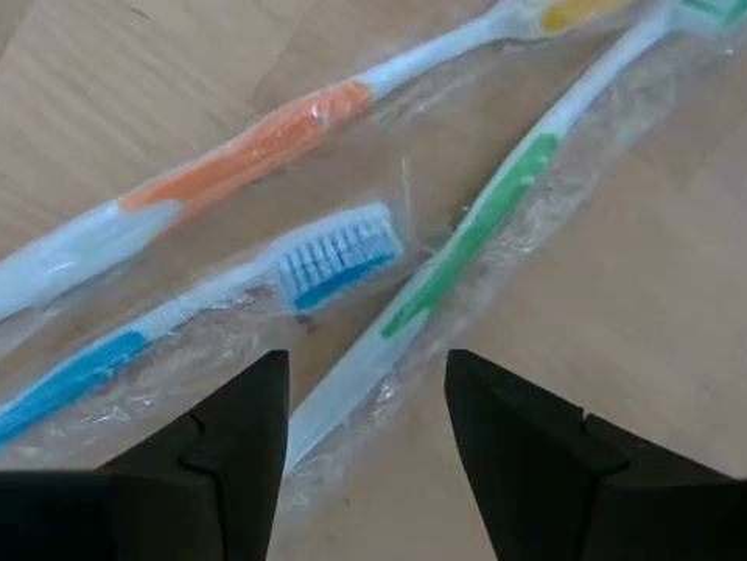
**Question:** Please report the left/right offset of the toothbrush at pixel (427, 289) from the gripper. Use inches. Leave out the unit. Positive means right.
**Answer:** +0.7

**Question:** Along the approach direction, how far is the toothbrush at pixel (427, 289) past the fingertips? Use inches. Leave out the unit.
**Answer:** 1.1

